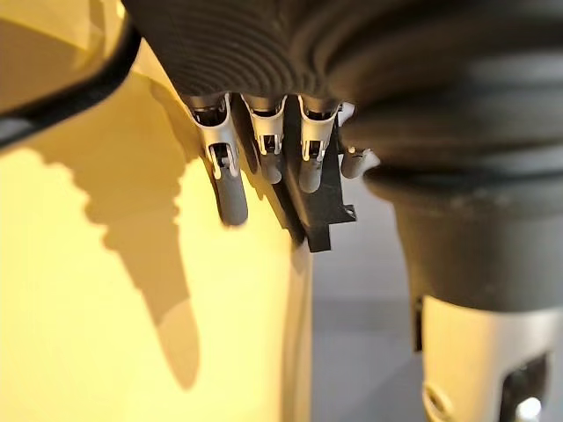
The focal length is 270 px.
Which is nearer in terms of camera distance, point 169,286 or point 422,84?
point 422,84

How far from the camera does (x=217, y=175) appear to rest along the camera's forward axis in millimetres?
127

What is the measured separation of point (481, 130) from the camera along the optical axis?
0.139ft

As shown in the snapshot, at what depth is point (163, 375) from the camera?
0.310 ft

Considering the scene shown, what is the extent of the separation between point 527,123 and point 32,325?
10.5 cm

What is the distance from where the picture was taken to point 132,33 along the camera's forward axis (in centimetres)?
8.2

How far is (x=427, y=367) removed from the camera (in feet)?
0.203

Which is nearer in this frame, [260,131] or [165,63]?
[165,63]

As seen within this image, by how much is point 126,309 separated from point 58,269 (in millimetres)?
24

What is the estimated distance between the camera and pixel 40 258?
0.063 m

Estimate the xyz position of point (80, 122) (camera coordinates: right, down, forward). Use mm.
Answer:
(-57, -26, 72)

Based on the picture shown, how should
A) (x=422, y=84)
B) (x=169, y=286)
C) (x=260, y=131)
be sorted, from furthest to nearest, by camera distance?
1. (x=260, y=131)
2. (x=169, y=286)
3. (x=422, y=84)

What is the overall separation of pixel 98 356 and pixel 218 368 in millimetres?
67

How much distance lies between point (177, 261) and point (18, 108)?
6.4 centimetres

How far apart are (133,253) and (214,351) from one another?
67 mm

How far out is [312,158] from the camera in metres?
0.150

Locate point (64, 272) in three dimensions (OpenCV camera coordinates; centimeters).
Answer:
(-5.7, 1.4, 6.7)

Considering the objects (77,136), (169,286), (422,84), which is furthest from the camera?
(169,286)

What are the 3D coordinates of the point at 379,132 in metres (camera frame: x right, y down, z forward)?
(0.019, -0.019, 0.056)

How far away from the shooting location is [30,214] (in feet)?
0.200

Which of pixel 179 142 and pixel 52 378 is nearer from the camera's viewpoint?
pixel 52 378

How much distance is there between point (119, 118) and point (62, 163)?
2.3 cm

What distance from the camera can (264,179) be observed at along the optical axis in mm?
176
